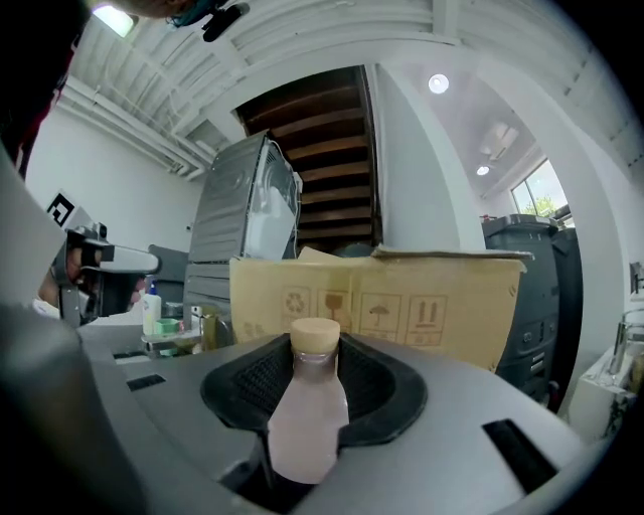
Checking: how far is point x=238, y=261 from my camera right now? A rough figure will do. ~28 centimetres
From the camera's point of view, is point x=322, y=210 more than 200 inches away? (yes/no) no
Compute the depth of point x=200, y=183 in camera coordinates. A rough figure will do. ~198 centimetres
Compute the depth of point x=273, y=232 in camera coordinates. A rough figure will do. ~79 centimetres
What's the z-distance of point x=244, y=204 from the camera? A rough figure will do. ~68 centimetres
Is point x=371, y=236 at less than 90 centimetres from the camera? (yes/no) no
